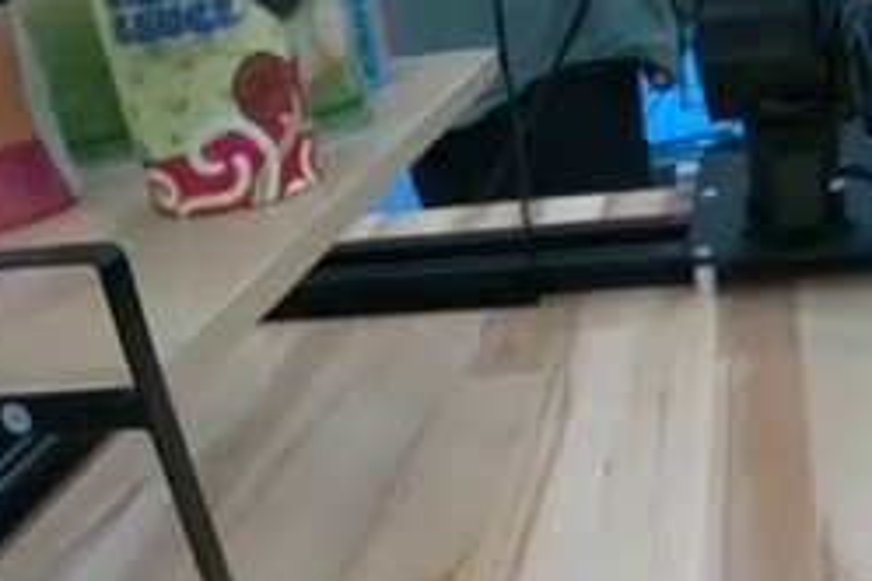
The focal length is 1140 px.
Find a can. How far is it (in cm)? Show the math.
Location: (211, 96)
Edges: (123, 99), (292, 50)
Apparent size = √((292 − 123)² + (99 − 50)²) = 176 px
True size ≈ 5.7 cm
Depth = focal length × true size ÷ apparent size = 1140 × 5.7 ÷ 176 = 36.9 cm
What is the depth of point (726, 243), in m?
0.651
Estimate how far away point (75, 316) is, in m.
0.311
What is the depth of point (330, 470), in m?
0.526
